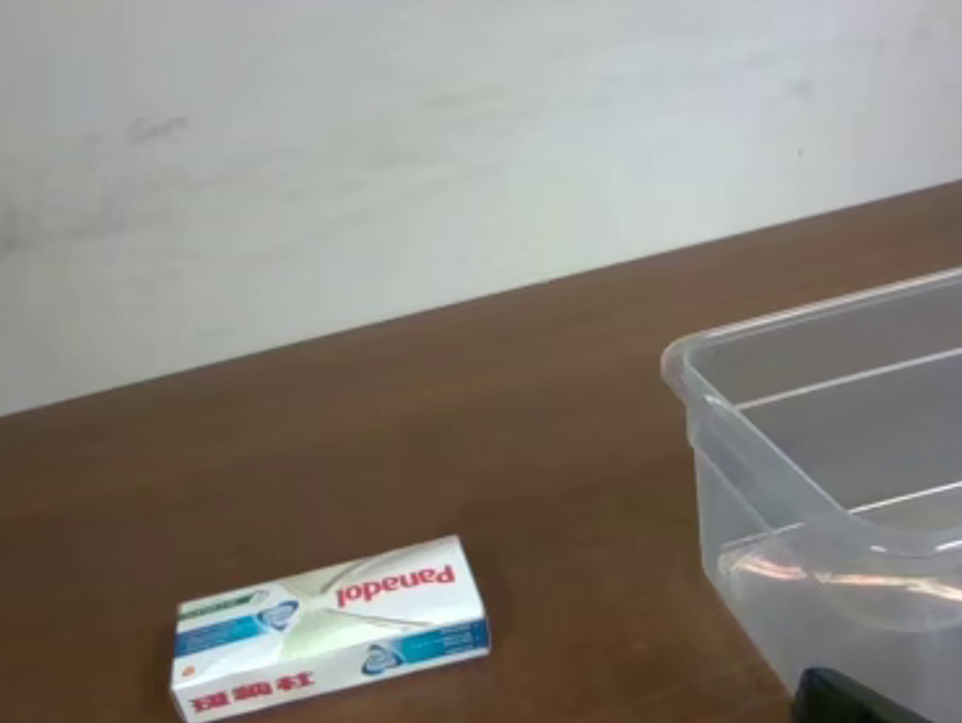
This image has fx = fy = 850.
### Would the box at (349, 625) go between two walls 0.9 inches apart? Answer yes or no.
no

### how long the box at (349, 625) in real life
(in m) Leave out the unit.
0.122

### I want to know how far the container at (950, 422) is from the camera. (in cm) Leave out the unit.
33.2

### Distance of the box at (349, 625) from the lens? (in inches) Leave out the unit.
12.9

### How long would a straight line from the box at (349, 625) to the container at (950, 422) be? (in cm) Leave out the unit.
25.0

